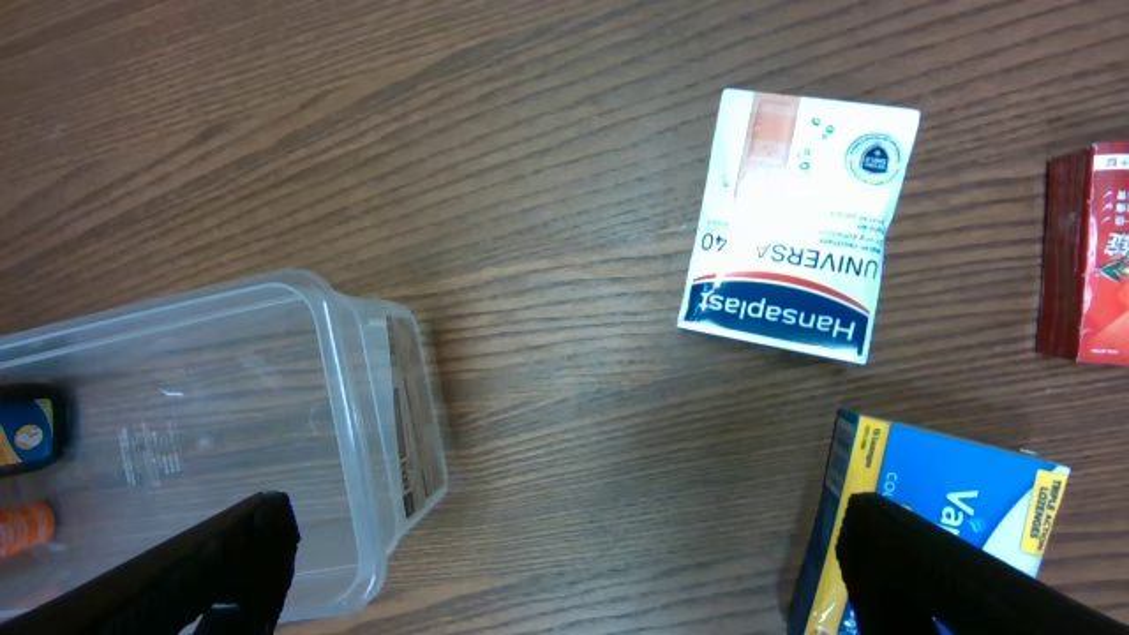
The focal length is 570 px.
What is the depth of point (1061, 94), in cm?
25.2
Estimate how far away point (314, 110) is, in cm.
32.6
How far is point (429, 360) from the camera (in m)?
0.313
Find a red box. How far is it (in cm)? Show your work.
Location: (1084, 314)
Edges: (1083, 150), (1083, 360)
Apparent span = 360 - 150 = 210 px
Physical span: about 8.5 cm
Distance = focal length * physical span / apparent span = 570 * 8.5 / 210 = 23.1 cm
